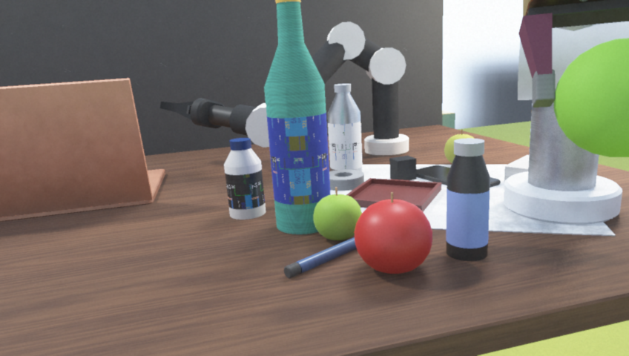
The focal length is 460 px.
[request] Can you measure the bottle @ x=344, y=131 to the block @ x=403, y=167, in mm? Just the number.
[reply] 123
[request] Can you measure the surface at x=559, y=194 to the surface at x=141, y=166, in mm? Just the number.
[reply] 609
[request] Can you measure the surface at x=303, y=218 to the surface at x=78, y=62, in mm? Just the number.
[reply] 833
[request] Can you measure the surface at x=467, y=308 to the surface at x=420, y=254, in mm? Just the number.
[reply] 66
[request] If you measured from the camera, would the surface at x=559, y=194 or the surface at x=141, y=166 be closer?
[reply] surface at x=559, y=194
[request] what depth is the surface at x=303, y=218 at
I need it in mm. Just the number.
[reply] 581
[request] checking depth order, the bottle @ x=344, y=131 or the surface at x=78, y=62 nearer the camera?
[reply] bottle @ x=344, y=131
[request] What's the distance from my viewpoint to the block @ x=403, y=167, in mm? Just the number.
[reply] 788
